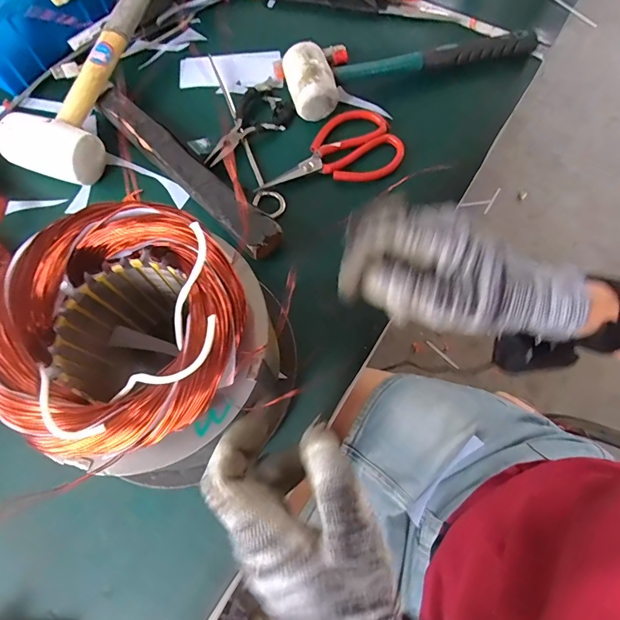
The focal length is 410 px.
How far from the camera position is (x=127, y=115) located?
17.12 inches

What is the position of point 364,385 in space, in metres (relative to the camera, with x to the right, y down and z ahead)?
(0.075, 0.104, 0.565)

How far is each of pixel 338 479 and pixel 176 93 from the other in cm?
47.7

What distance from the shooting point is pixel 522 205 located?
1229 mm

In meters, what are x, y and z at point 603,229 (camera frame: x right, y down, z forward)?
(0.848, -0.232, 1.186)

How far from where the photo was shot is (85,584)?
31.9cm

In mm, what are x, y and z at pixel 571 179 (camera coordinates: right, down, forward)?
(753, -374, 1179)

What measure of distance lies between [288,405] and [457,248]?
0.623 feet

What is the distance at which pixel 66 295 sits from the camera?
247 millimetres

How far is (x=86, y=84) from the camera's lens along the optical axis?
432 millimetres

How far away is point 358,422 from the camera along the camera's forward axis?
526 millimetres

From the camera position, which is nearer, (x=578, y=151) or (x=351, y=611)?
(x=351, y=611)

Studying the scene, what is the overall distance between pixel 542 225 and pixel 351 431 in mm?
1027

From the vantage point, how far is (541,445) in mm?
456

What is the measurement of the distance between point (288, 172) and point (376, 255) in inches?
8.78

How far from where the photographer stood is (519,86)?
0.47 metres

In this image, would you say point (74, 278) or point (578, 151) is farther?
point (578, 151)

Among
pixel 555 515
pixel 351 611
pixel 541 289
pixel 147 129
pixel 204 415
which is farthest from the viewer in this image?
pixel 147 129

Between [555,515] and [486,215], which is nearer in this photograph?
[555,515]

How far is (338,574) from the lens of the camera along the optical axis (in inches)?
7.21

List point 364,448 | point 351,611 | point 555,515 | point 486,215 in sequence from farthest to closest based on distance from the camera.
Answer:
point 486,215 → point 364,448 → point 555,515 → point 351,611

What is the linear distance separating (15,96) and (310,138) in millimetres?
352

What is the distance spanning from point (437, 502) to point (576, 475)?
0.17m
